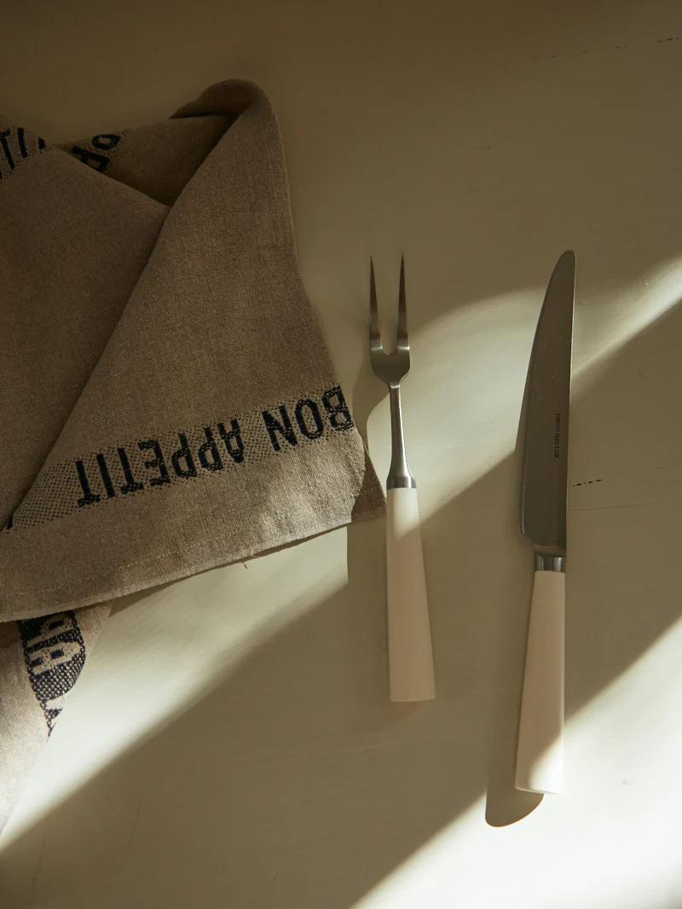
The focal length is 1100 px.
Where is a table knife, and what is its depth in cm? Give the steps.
Position in the image: (547, 535)
Opposite edges: (540, 790), (566, 251)
Apparent size = √((566 − 540)² + (790 − 251)²) = 540 px
Physical size ≈ 30.6 cm
Depth = focal length × physical size / apparent size = 1100 × 30.6 / 540 = 62.3 cm
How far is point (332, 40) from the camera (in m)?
0.725
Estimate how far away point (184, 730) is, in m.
0.596
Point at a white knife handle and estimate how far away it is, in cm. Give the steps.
Position in the image: (542, 689)
Opposite edges: (539, 790), (549, 570)
Apparent size = √((549 − 539)² + (790 − 570)²) = 220 px
Physical size ≈ 11.9 cm
Depth = focal length × physical size / apparent size = 1100 × 11.9 / 220 = 59.5 cm
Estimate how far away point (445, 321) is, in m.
0.667
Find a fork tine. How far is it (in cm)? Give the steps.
Position in the image: (373, 311)
Opposite edges: (370, 256), (377, 349)
Apparent size = √((377 − 370)² + (349 − 256)²) = 93 px
Physical size ≈ 5.6 cm
Depth = focal length × physical size / apparent size = 1100 × 5.6 / 93 = 66.2 cm
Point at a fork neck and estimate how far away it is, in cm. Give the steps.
Position in the image: (397, 446)
Opposite edges: (394, 385), (400, 488)
Apparent size = √((400 − 394)² + (488 − 385)²) = 103 px
Physical size ≈ 5.8 cm
Depth = focal length × physical size / apparent size = 1100 × 5.8 / 103 = 61.9 cm
